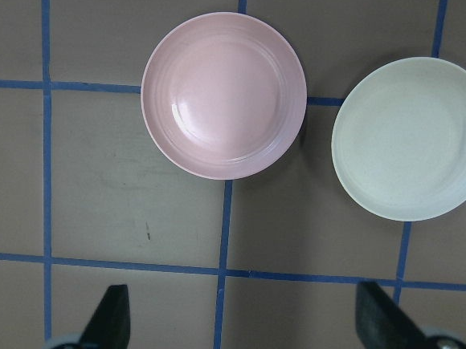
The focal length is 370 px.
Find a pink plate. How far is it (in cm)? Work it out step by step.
Location: (223, 94)
Endpoints: (224, 12), (224, 180)
Apparent size = 180 - 12 = 168 px
Actual size ~ 20.8 cm
Distance = focal length * actual size / apparent size = 370 * 20.8 / 168 = 45.8 cm
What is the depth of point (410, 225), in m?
0.50
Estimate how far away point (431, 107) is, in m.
0.46
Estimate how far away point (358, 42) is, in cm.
46.2
